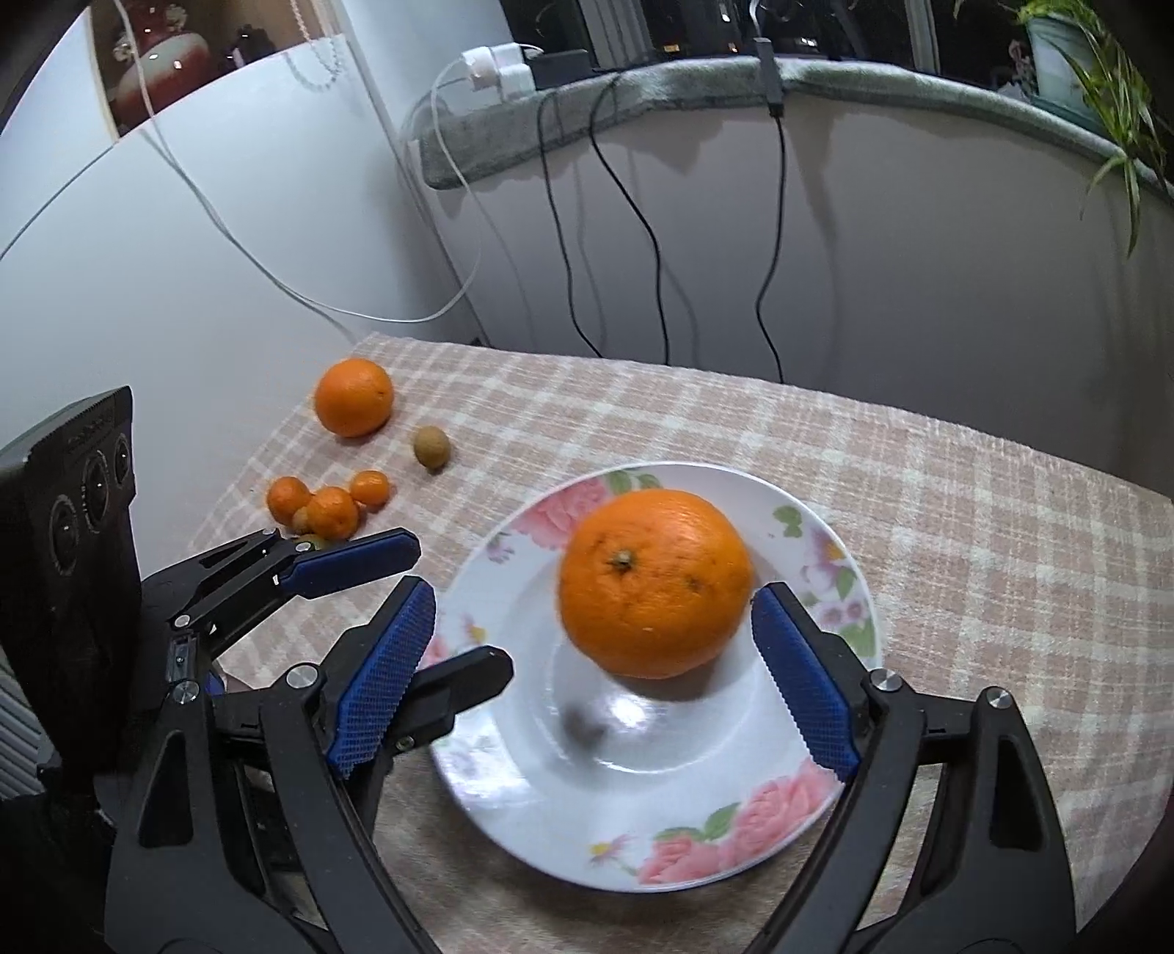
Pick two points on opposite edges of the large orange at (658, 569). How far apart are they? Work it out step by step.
Physical size ≈ 7.1 cm
Endpoints: (618, 676), (688, 491)
Size in the image = sqrt((688 - 618)^2 + (676 - 491)^2) = 198 px
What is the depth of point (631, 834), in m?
0.118
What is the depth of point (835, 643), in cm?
8.1
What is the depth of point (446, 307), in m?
0.596
